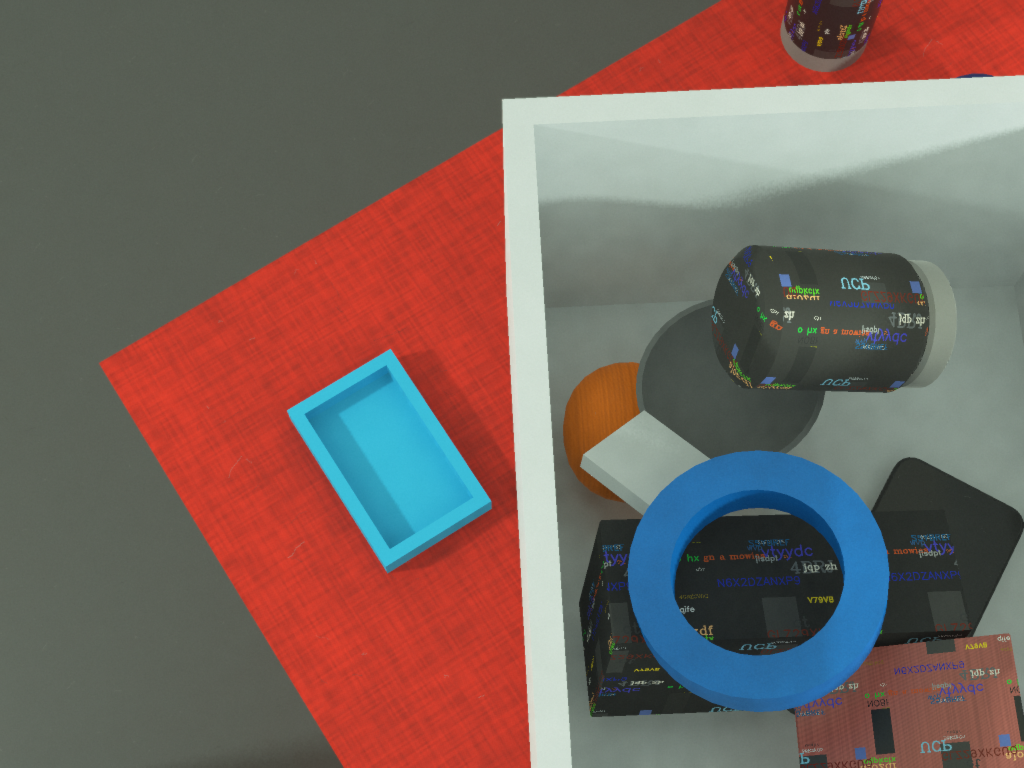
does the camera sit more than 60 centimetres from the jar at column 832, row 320 Yes
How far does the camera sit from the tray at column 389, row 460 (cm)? 91.4
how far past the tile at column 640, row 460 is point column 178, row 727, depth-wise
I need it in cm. 72.3
